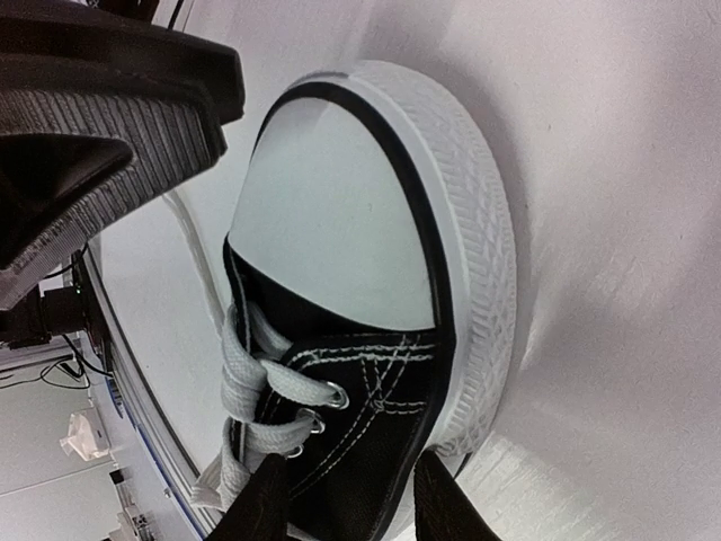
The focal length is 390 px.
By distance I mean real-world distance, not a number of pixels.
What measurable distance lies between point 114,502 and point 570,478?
1953mm

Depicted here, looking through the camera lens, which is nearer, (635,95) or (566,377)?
(635,95)

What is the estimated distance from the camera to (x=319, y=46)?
0.399ft

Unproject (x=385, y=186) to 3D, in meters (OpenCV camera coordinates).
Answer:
(0.007, -0.017, 0.079)

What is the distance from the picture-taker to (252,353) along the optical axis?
0.107 m

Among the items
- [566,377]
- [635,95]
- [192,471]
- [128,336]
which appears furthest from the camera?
[128,336]

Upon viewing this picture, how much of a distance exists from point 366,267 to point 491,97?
2.08 inches

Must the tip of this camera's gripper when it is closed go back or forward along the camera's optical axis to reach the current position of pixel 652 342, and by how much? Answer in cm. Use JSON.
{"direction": "back", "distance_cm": 2.6}

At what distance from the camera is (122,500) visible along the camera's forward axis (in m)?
0.653

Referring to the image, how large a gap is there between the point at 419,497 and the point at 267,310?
0.206 ft

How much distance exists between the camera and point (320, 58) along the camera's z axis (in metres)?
0.122

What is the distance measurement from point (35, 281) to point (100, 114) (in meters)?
0.047

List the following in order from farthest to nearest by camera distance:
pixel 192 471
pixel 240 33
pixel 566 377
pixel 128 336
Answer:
pixel 128 336, pixel 192 471, pixel 240 33, pixel 566 377

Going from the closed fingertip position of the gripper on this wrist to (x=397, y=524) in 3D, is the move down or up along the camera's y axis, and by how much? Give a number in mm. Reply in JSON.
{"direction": "down", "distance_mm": 24}

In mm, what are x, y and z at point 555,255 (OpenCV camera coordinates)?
(47, -4, 82)

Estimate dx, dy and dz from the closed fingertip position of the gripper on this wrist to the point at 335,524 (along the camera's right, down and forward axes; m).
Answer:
(-0.007, 0.024, 0.005)

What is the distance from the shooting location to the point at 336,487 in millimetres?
99

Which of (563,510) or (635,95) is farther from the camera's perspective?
(563,510)

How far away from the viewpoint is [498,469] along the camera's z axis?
0.098 meters

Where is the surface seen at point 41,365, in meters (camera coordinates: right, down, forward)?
(-0.619, 0.188, 0.585)

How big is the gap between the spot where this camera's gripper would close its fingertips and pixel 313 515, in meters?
0.027

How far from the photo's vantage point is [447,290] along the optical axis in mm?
78

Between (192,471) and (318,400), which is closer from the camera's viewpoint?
(318,400)

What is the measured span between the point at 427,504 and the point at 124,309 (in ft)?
1.250

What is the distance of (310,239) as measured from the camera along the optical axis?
9.0 centimetres

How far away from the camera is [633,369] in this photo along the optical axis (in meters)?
0.071

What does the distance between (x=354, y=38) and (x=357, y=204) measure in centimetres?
6.8
